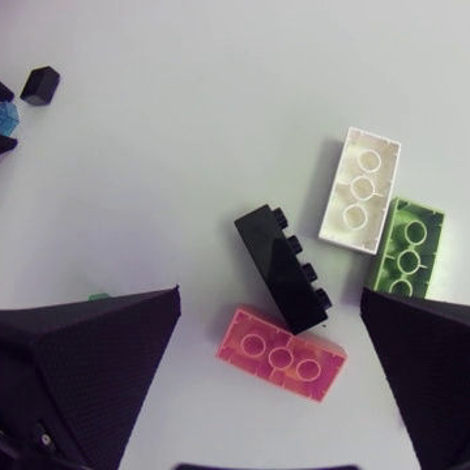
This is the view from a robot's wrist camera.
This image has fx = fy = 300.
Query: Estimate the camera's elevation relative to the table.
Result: About 17.1 cm.
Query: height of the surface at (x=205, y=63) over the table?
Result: About 0.0 cm.
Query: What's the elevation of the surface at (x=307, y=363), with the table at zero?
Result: About 2.0 cm.
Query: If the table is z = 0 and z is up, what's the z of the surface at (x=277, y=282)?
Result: About 3.1 cm.
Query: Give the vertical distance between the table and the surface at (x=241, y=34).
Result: About 0.0 cm.
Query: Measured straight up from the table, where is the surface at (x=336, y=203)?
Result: About 2.0 cm.
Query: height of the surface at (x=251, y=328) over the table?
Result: About 1.8 cm.
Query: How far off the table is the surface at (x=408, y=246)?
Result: About 1.7 cm.
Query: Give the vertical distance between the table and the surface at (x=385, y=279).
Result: About 1.6 cm.
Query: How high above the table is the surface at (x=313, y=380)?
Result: About 2.0 cm.
